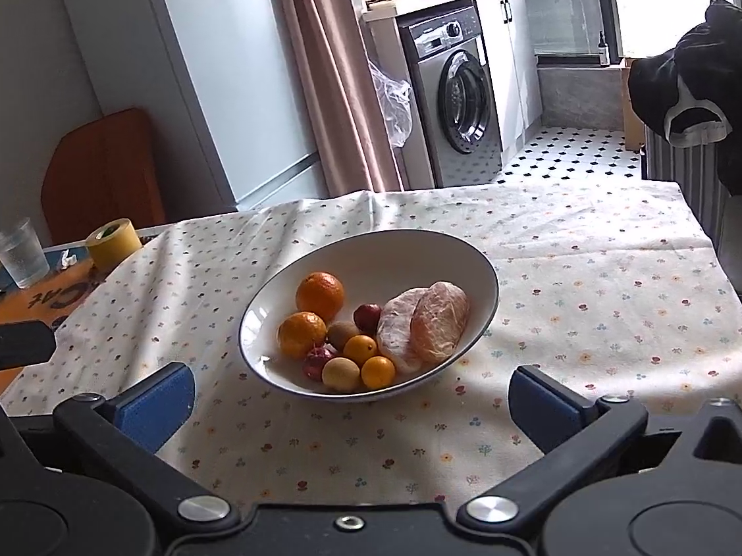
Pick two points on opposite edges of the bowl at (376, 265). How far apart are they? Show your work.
True size: about 20.3 cm
Opposite edges: (240, 348), (498, 284)
Apparent size = sqrt((498 - 240)^2 + (348 - 284)^2) = 266 px
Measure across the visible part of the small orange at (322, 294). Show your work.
True size: about 4.1 cm
Opposite edges: (299, 285), (343, 304)
Apparent size = sqrt((343 - 299)^2 + (304 - 285)^2) = 48 px
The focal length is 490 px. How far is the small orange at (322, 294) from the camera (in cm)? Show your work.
Distance = focal length * true size / apparent size = 490 * 4.1 / 48 = 41.9 cm
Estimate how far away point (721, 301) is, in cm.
30.7
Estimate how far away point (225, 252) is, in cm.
60.7
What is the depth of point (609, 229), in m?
0.434
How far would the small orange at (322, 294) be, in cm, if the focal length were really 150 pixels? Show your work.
Distance = focal length * true size / apparent size = 150 * 4.1 / 48 = 12.8 cm
